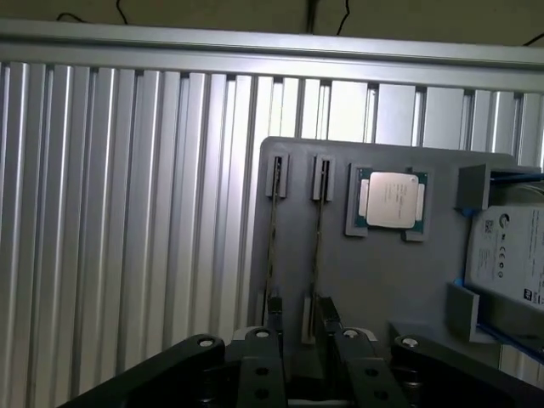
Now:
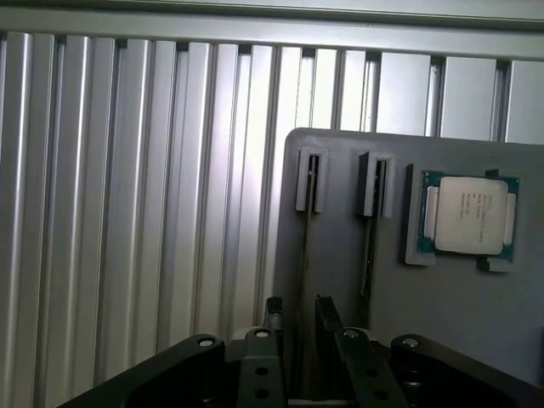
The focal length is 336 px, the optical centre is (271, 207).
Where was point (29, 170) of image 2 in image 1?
[71, 168]
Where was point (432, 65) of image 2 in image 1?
[370, 89]
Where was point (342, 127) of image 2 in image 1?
[302, 136]
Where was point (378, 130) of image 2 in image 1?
[329, 138]
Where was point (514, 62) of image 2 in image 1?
[428, 88]
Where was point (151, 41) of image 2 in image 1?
[161, 72]
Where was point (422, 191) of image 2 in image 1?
[358, 182]
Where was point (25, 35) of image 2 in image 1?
[69, 68]
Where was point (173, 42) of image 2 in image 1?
[178, 73]
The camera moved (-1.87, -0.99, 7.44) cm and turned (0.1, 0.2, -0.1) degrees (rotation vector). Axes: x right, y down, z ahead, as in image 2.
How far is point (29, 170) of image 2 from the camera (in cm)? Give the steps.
In image 1: (71, 168)
Lens distortion: small
With the camera's turn undone = (71, 168) rotated by (-0.1, -0.2, 0.1) degrees = (70, 168)
Disparity in x = 70 - 29 = 41 px
Pixels from centre = 70 - 271 = -201 px
Depth = (focal length · move right - pixels from centre · move ahead) / disparity = (336 · (-1.87) - (-201) · 7.44) / 41 = (-628.32 - (-1495.44)) / 41 = 867.12 / 41 = 21.1 cm
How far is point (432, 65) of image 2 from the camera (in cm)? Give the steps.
In image 1: (370, 89)
Lens distortion: small
With the camera's turn undone = (370, 89) rotated by (-0.1, -0.2, 0.1) degrees = (369, 90)
Disparity in x = 369 - 432 = -63 px
Pixels from centre = 369 - 271 = 98 px
Depth = (focal length · move right - pixels from centre · move ahead) / disparity = (336 · (-1.87) - 98 · 7.44) / (-63) = (-628.32 - 729.12) / (-63) = -1357.44 / (-63) = 21.5 cm
